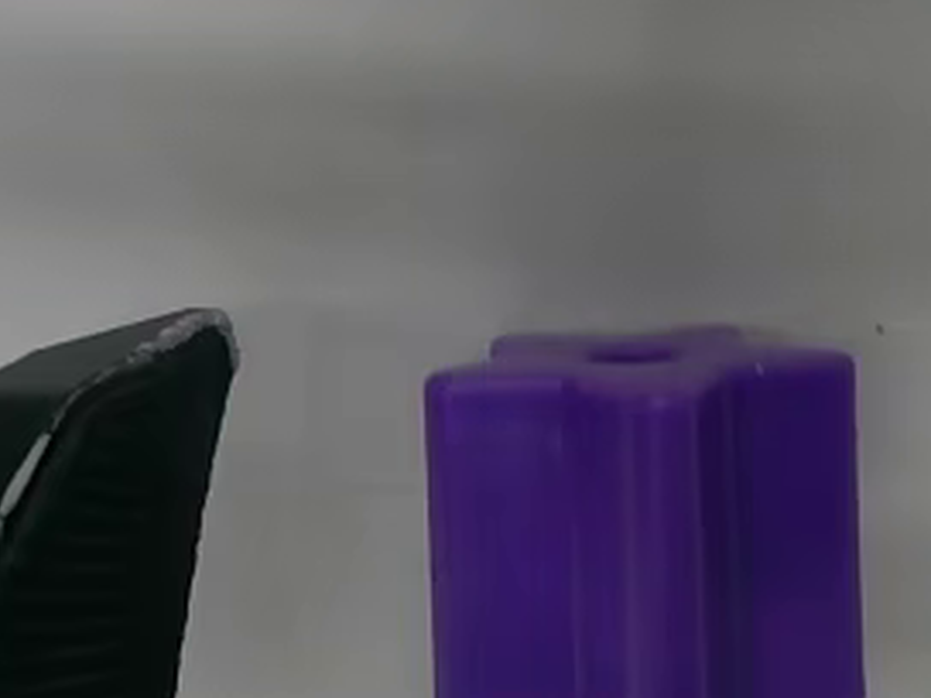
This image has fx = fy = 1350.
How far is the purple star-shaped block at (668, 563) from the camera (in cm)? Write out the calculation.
Actual size ≈ 3.1 cm
Edge pixels: (429, 570), (856, 558)
Size in the image = √((856 − 429)² + (570 − 558)²) = 427 px
Distance from the camera = focal length × actual size ÷ size in the image = 1350 × 3.1 ÷ 427 = 9.8 cm
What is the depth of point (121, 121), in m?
0.112
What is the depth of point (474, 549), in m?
0.097
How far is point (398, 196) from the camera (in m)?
0.114
